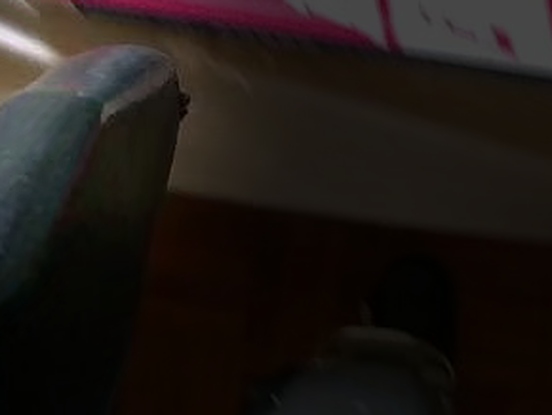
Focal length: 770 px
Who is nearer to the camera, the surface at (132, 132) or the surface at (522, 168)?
the surface at (132, 132)

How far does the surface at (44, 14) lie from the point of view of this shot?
24.2 cm

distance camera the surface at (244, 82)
23.7 cm

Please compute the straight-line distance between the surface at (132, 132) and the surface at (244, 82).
15.7 cm

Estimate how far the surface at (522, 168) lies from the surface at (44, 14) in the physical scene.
15.6 cm

